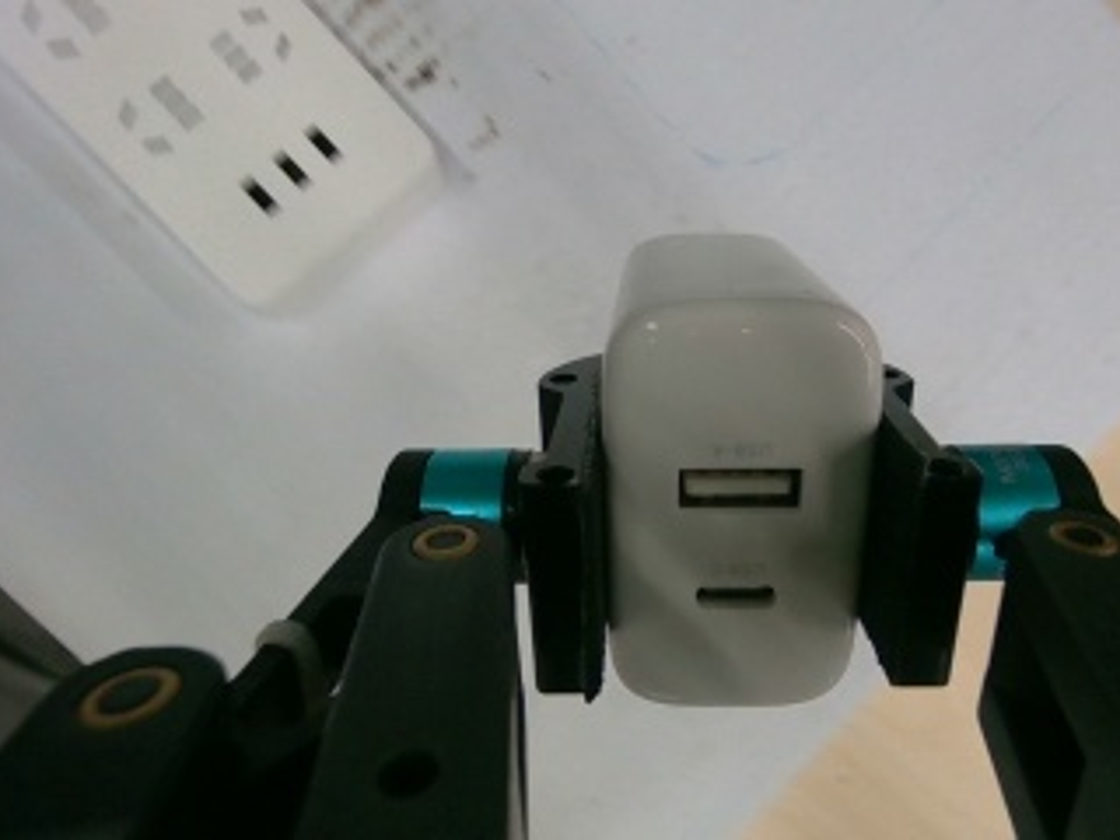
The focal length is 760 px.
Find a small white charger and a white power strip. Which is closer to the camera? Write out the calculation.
Small white charger: at (743, 355), depth ≈ 8.9 cm
White power strip: at (215, 96), depth ≈ 25.7 cm
Compare the depths: 8.9 < 25.7
Answer: small white charger
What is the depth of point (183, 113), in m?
0.255
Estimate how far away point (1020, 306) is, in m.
0.340
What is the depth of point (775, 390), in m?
0.090
